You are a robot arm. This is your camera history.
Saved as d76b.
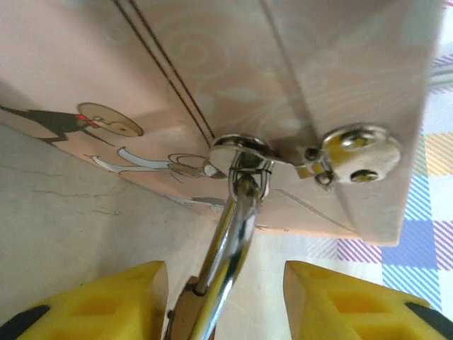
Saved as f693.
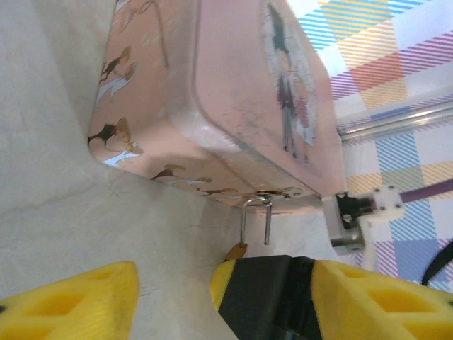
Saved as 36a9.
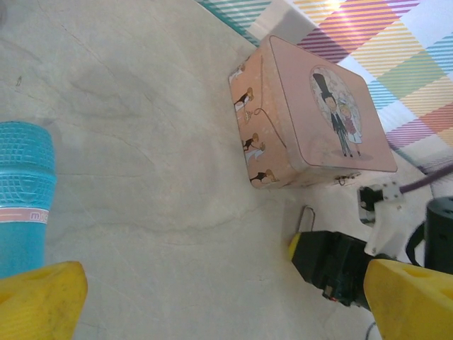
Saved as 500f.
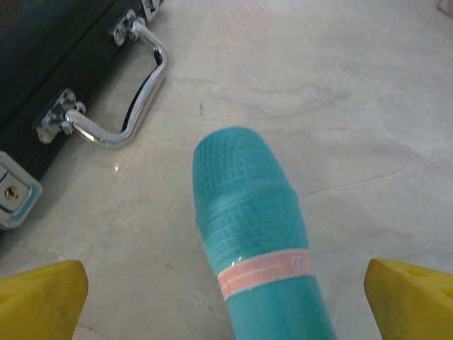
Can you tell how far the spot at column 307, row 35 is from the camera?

24.3 cm

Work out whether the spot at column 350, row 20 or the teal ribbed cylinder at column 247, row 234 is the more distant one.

the spot at column 350, row 20

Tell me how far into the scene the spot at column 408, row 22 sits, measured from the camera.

24.9 cm

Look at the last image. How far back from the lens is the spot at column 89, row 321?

12.1 cm

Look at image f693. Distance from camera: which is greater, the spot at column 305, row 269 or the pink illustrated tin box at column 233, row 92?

the spot at column 305, row 269

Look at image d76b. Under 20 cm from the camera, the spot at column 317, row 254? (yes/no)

no

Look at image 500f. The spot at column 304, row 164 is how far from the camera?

16.5 cm

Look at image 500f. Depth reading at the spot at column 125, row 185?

16.1 cm

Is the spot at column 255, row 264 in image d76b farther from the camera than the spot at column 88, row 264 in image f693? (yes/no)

yes

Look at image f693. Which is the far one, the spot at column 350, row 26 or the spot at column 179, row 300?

the spot at column 350, row 26

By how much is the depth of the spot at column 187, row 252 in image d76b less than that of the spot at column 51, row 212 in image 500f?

2.4 cm

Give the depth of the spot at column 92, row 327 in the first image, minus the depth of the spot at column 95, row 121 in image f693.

-10.8 cm

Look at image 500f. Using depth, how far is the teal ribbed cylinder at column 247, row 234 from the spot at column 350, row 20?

25.2 cm

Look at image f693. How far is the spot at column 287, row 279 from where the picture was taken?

17.2 cm

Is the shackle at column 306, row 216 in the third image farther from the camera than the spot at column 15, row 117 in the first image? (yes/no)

yes

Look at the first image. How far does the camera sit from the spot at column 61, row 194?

7.9 cm

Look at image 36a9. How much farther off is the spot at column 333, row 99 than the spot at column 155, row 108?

6.9 cm

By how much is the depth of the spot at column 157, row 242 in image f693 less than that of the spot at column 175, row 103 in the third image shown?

13.7 cm

